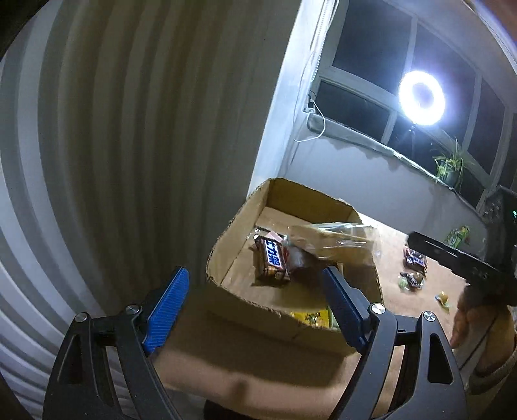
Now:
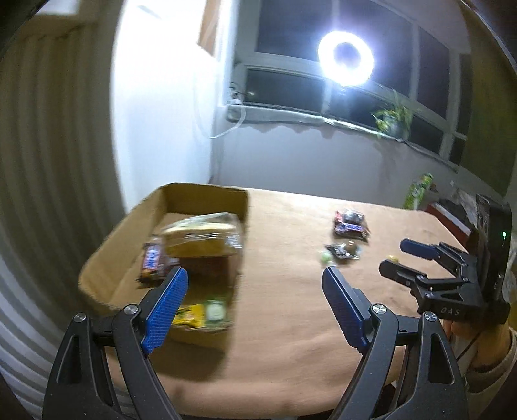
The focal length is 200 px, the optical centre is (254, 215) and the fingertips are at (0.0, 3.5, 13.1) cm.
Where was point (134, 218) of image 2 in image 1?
[249, 205]
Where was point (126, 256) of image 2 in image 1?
[237, 245]
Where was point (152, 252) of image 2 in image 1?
[271, 248]
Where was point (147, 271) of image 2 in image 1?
[274, 268]
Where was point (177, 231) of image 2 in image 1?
[334, 234]
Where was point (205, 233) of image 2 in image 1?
[355, 242]
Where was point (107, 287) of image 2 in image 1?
[218, 276]
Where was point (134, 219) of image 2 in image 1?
[249, 207]
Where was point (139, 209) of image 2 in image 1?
[254, 197]
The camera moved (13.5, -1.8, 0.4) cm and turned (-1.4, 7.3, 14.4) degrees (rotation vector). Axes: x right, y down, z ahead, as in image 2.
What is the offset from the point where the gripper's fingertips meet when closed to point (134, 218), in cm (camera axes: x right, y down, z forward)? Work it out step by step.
Match in image 1: (249, 205)
Lens distortion: too large to triangulate
Estimated depth ≈ 25.4 cm
Right of the camera ≈ -17.7 cm
Down from the camera ≈ 0.4 cm
Offset = (right, down, depth) − fingertips = (-17.7, 0.4, 25.4) − (0.0, 3.5, 13.1) = (-17.7, -3.1, 12.3) cm
Between the fingers? no
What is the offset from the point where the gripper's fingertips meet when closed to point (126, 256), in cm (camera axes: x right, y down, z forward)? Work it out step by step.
Match in image 1: (237, 245)
Lens distortion: too large to triangulate
Estimated depth ≈ 23.0 cm
Right of the camera ≈ -17.6 cm
Down from the camera ≈ 5.6 cm
Offset = (right, down, depth) − fingertips = (-17.6, 5.6, 23.0) − (0.0, 3.5, 13.1) = (-17.6, 2.1, 9.9) cm
Between the fingers? no
